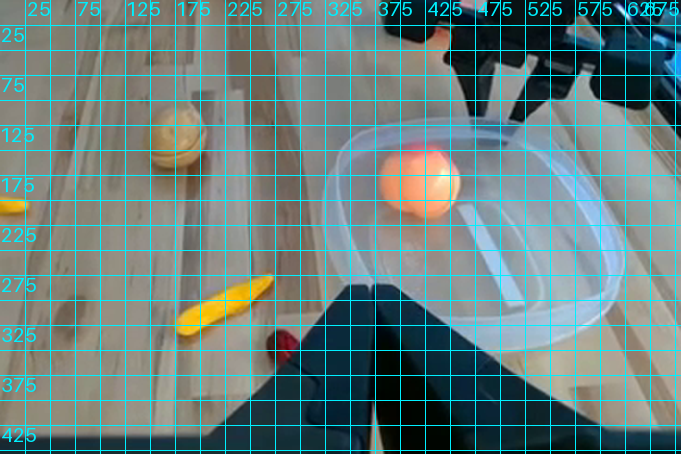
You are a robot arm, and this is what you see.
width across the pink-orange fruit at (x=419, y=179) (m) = 0.056
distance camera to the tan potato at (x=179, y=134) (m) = 0.430
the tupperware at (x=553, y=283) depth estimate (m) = 0.390
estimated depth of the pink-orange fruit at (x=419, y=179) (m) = 0.408
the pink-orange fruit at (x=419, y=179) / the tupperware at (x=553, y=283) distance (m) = 0.109
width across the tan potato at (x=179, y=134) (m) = 0.043
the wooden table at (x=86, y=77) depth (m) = 0.524
